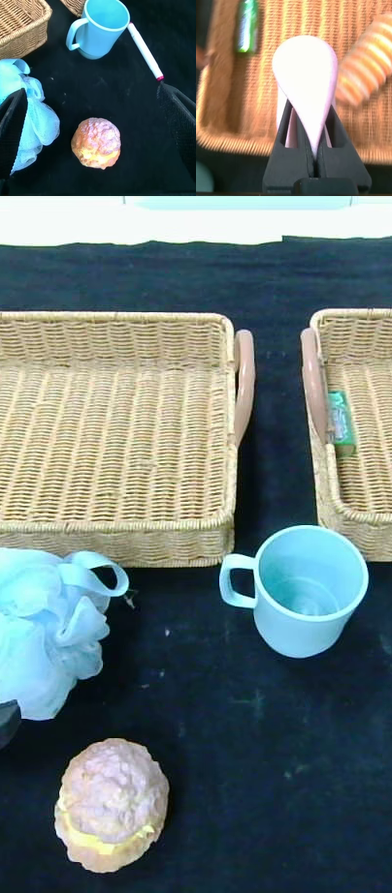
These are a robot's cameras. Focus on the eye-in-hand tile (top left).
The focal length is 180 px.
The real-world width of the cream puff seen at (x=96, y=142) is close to 7.3 cm.
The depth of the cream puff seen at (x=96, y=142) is 24.4 cm.
